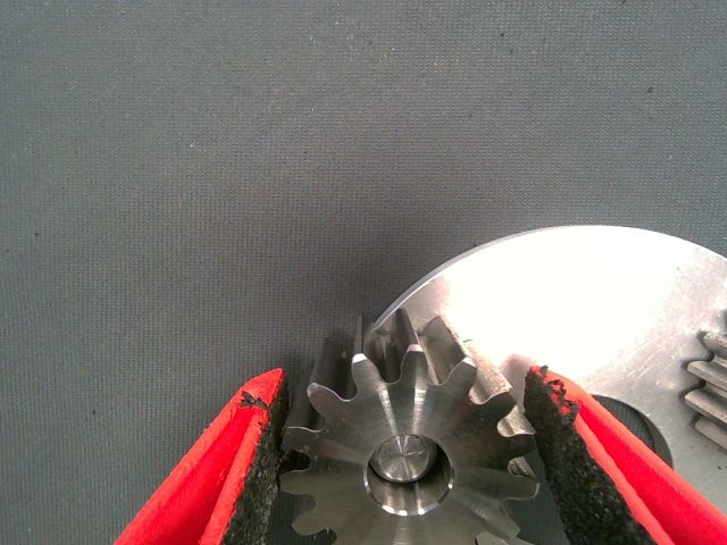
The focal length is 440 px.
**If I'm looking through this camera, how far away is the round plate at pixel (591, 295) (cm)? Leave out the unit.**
10.6

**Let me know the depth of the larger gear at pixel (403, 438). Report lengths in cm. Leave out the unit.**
8.5

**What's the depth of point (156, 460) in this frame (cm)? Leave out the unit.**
12.5

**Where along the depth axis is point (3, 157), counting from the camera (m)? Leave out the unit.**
0.112

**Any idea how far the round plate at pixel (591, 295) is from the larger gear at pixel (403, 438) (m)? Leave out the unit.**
0.058

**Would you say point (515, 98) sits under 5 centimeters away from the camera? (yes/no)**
No

